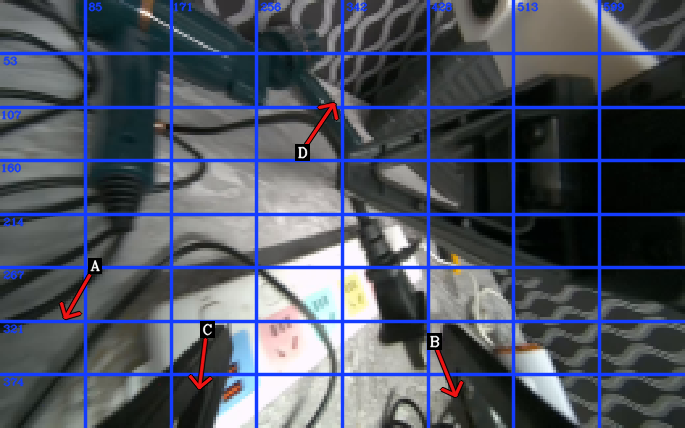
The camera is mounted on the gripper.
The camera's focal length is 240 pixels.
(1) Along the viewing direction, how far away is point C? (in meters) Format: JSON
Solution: {"value_m": 0.071}
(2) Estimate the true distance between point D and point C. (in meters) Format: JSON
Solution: {"value_m": 0.355}
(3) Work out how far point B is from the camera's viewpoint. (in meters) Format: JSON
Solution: {"value_m": 0.088}
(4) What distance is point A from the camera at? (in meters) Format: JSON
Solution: {"value_m": 0.132}
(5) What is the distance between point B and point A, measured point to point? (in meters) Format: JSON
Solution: {"value_m": 0.199}
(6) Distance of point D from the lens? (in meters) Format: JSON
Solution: {"value_m": 0.367}
